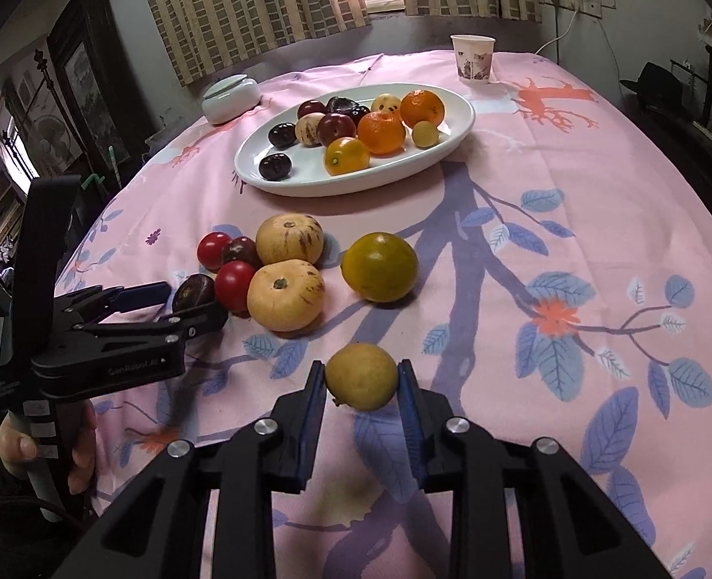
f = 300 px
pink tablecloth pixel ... column 562, row 218
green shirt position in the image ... No green shirt in this image
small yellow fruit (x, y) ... column 361, row 375
